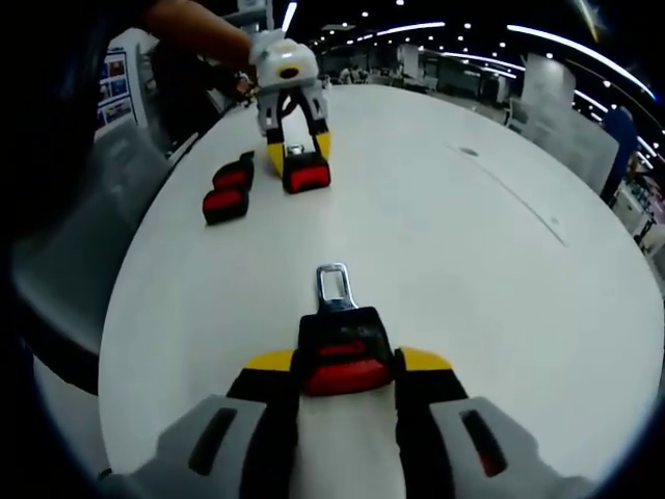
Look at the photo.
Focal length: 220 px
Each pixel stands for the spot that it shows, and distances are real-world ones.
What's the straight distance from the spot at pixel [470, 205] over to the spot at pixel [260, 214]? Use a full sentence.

The distance from the spot at pixel [470, 205] to the spot at pixel [260, 214] is 24.1 cm.

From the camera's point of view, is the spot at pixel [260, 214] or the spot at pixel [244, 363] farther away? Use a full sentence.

Out of the spot at pixel [244, 363] and the spot at pixel [260, 214], the one further from the camera is the spot at pixel [260, 214].

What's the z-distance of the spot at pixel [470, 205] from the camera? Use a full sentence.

Relative to the camera, the spot at pixel [470, 205] sits at a depth of 22.4 cm.

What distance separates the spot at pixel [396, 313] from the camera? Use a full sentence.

In camera coordinates, the spot at pixel [396, 313] has a depth of 14.3 cm.

